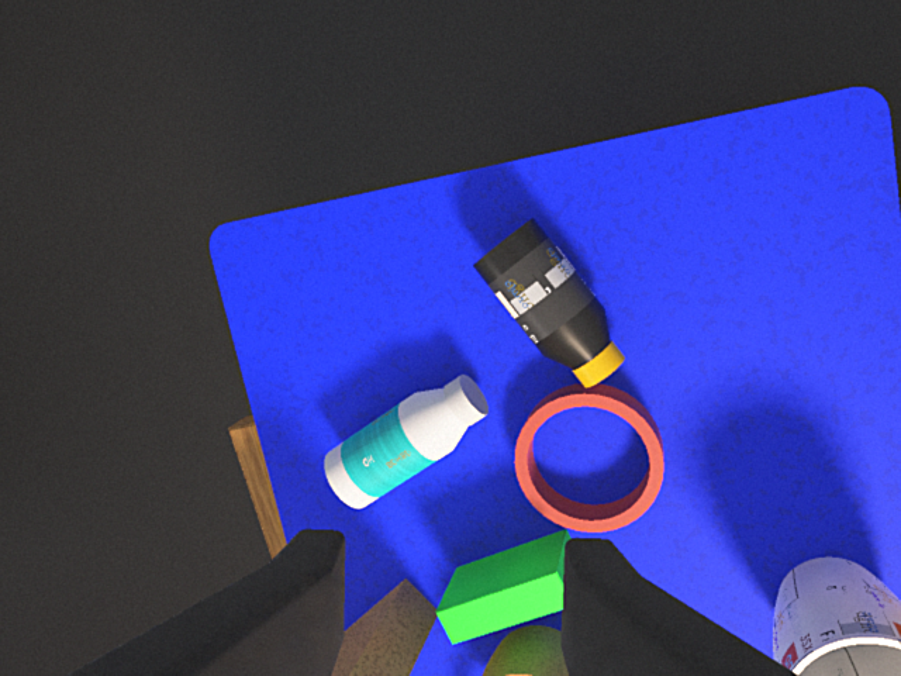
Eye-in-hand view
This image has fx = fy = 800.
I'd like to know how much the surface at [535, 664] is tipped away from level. 89°
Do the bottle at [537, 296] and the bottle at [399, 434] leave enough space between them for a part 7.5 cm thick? Nope
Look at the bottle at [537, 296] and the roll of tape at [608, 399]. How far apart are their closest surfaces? 0.5 cm
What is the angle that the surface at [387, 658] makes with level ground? 90°
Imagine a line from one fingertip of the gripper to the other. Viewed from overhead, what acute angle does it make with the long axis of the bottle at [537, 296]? 49°
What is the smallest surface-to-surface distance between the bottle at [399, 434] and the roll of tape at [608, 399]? 2.4 cm
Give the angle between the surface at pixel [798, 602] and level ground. 84°
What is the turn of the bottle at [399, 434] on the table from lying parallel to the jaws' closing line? 39°
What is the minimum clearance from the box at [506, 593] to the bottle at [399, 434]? 7.6 cm
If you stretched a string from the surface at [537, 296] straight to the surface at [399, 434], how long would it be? 12.7 cm
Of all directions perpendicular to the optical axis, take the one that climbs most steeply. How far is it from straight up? 70°
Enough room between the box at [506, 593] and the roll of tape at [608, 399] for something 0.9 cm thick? Yep
